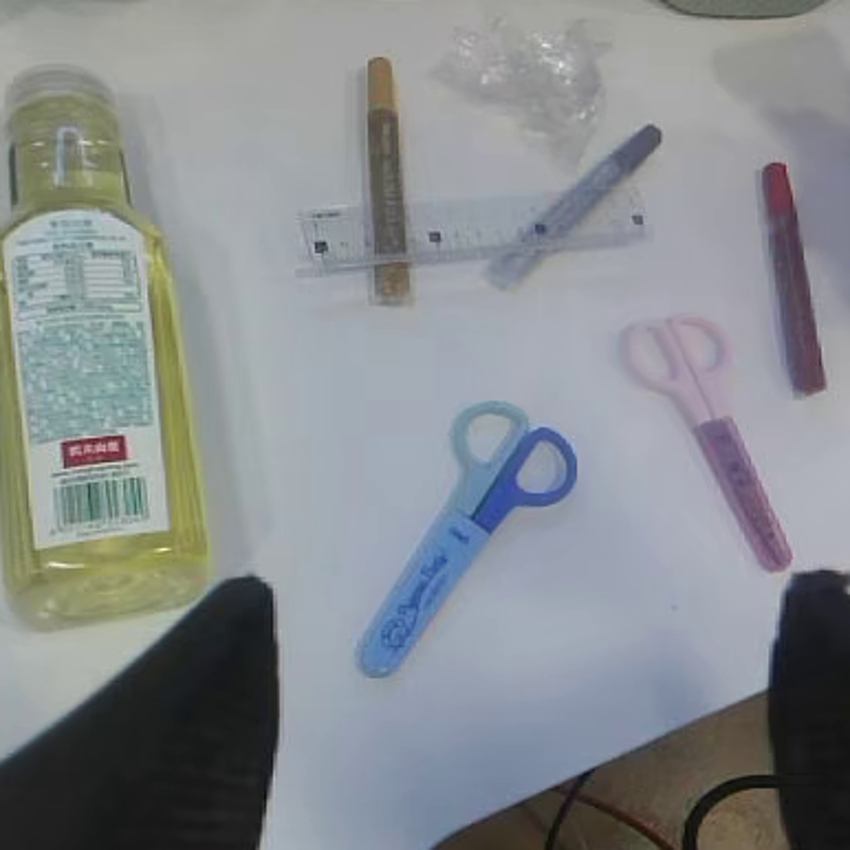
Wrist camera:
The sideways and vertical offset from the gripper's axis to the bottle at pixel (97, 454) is 0.128 m to the left and 0.072 m down.
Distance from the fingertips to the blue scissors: 0.303 m.
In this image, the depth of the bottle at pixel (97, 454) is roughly 0.331 m.
